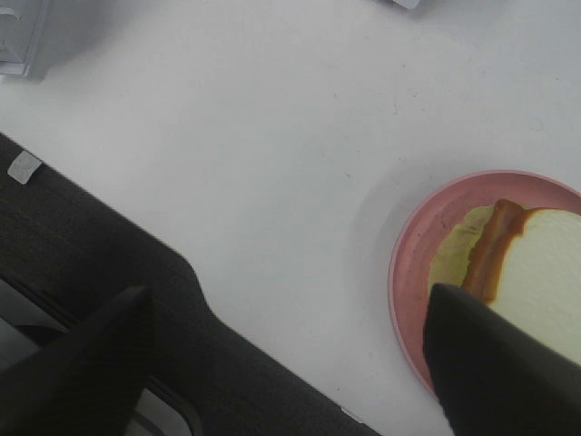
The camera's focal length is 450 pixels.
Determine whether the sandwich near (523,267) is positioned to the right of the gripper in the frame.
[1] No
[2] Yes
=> 2
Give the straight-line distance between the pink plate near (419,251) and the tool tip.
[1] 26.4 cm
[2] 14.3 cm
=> 1
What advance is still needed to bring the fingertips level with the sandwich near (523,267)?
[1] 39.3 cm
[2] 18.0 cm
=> 2
